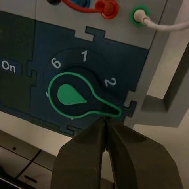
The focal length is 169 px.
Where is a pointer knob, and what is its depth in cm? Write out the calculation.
Pixel: (73, 96)
Edge pixels: (63, 116), (99, 86)
Apparent span = √((99 − 63)² + (116 − 86)²) = 47 px
True span ≈ 4.1 cm
Depth = focal length × true span ÷ apparent span = 169 × 4.1 ÷ 47 = 14.7 cm
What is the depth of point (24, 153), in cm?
47.7
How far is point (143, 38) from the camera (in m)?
0.128
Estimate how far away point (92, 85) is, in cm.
13.3
